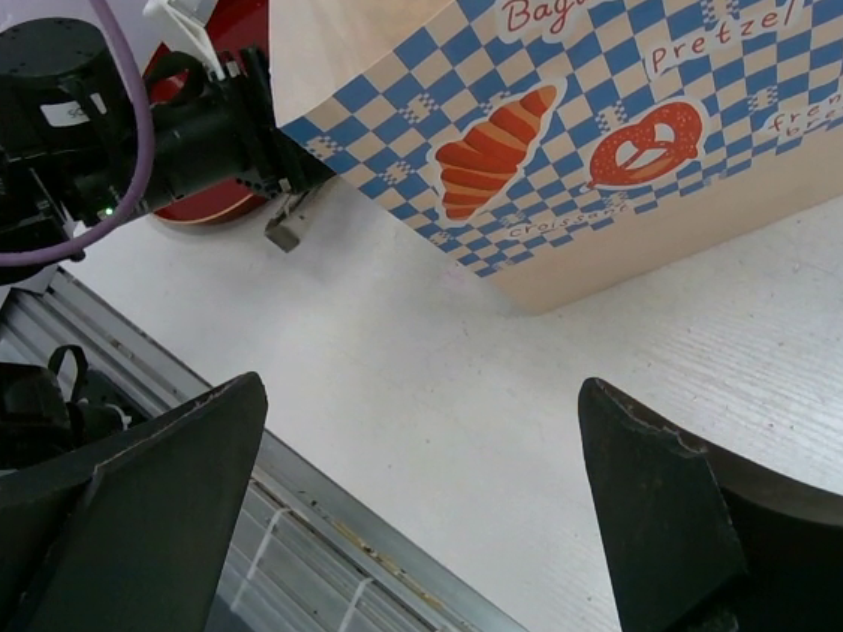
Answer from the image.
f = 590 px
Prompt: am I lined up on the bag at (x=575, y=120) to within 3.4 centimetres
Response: No

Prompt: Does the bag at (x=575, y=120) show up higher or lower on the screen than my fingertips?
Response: Higher

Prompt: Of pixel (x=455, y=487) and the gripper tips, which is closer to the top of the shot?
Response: The gripper tips

